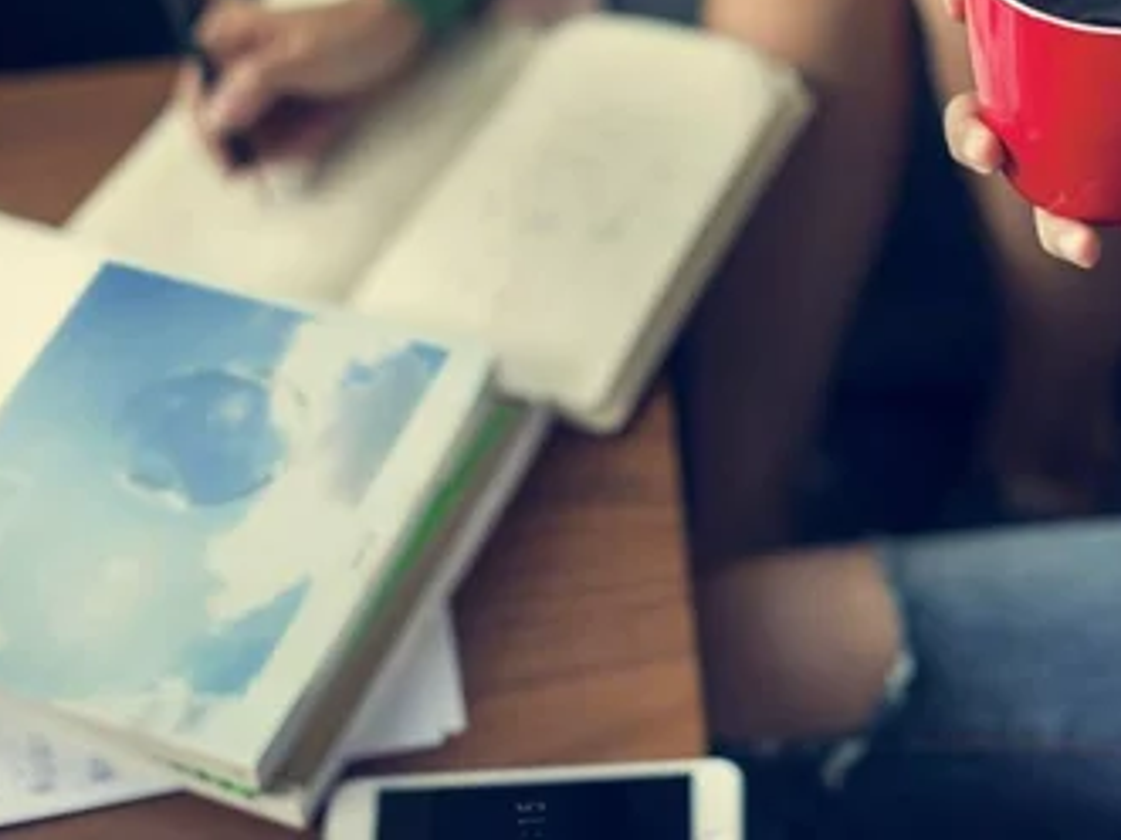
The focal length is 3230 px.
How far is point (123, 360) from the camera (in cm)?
106.0
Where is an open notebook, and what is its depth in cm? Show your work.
Position in the image: (492, 194)
Endpoints: (72, 228), (770, 174)
Size in pixels = √((770 - 72)² + (228 - 174)²) = 700 px
Real size ≈ 24.9 cm
Distance = focal length · real size / size in pixels = 3230 · 24.9 / 700 = 114.9 cm
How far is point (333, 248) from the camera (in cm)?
114.8
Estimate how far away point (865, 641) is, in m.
1.130
